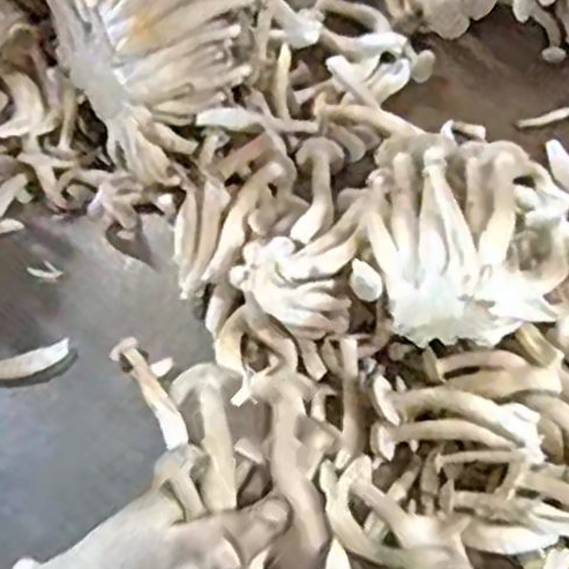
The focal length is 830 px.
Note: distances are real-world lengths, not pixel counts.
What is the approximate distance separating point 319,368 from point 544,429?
0.157 metres

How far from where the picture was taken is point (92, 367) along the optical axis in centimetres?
61.2

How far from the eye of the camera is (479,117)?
2.257 feet

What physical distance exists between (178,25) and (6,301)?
24.6 cm

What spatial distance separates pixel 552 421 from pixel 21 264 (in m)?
0.408

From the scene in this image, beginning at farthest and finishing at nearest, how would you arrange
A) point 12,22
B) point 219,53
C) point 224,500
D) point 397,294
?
point 12,22, point 219,53, point 397,294, point 224,500

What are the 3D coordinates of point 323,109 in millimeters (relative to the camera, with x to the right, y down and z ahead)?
(32, -143, 668)

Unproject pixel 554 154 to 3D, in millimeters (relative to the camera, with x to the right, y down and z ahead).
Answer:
(218, -105, 659)

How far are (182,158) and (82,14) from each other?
12.9 centimetres

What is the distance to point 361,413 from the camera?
574 mm

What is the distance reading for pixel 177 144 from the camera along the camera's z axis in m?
0.620

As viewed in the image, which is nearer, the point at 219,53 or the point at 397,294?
the point at 397,294

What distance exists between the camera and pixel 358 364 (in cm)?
59.3

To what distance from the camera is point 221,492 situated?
1.369 feet

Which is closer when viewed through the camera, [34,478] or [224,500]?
[224,500]

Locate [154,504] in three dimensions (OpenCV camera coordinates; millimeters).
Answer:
(-63, 107, 406)

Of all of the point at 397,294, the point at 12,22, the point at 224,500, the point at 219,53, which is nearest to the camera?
the point at 224,500

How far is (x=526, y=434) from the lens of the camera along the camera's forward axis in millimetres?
523

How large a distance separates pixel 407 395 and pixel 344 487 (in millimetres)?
74

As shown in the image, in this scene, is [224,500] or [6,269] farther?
[6,269]

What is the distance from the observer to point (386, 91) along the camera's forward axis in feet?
2.216

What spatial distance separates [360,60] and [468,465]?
344 mm

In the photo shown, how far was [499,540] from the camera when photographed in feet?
1.725
